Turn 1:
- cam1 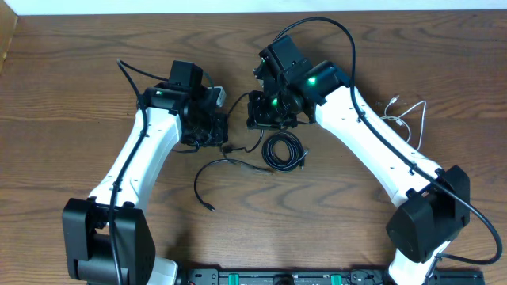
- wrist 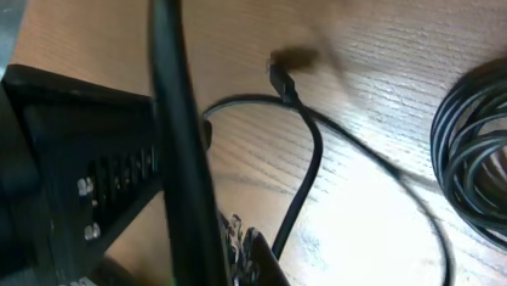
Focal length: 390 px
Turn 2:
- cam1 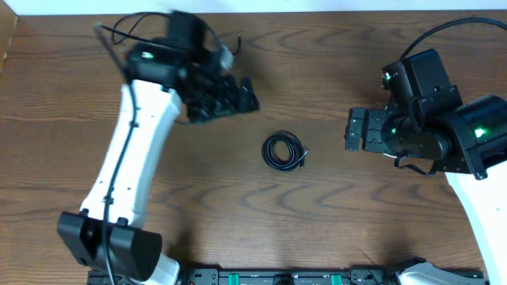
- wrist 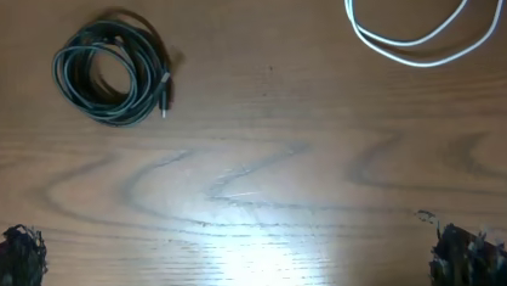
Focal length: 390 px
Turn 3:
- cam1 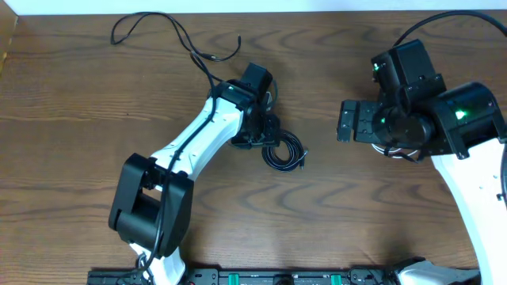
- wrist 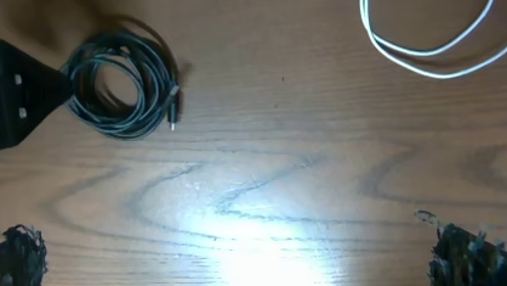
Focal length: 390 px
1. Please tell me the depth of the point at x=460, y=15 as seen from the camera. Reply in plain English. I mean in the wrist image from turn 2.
Around 35.8 cm.
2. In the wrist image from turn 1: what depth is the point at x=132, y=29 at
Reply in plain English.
Around 33.1 cm.
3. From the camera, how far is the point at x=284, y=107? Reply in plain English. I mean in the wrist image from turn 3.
Looks like 37.0 cm.
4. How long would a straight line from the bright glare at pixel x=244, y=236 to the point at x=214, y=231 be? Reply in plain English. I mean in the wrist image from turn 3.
Best guess: 2.9 cm.
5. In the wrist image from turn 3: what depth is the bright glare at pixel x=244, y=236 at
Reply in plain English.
I'd say 39.6 cm.
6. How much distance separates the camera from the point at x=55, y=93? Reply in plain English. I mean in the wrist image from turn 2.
The point at x=55, y=93 sits about 39.8 cm away.
